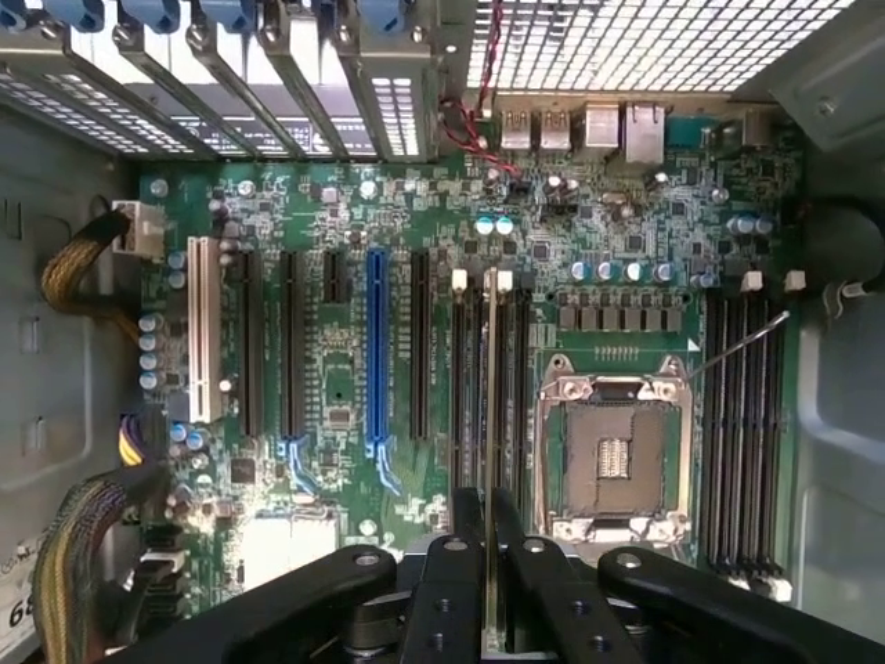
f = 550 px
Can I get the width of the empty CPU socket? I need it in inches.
1.9
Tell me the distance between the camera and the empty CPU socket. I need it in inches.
10.5
